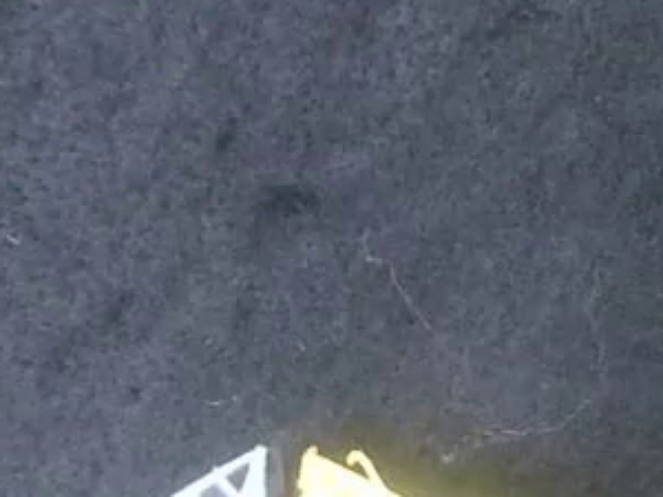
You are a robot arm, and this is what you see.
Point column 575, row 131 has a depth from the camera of 0.14m.
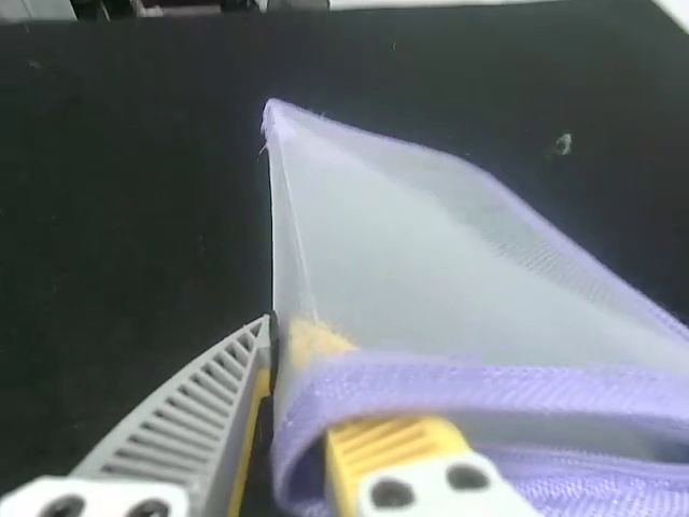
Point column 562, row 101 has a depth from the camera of 0.39m.
